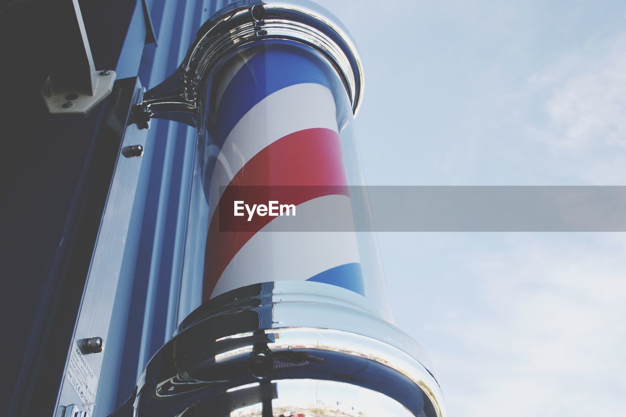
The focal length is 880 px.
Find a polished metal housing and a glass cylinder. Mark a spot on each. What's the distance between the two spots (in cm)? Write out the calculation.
Polished metal housing: at (286, 359), depth ≈ 71.2 cm
Glass cylinder: at (277, 180), depth ≈ 86.8 cm
Difference in the image plane ≈ 15.0 cm
Depth difference = 86.8 − 71.2 = 15.6 cm
Total distance = √(difference in the image plane² + depth difference²) = √(15.0² + 15.6²) = 21.6 cm
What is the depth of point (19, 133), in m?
1.204
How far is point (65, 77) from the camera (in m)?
1.180
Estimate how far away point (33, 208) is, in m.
1.103
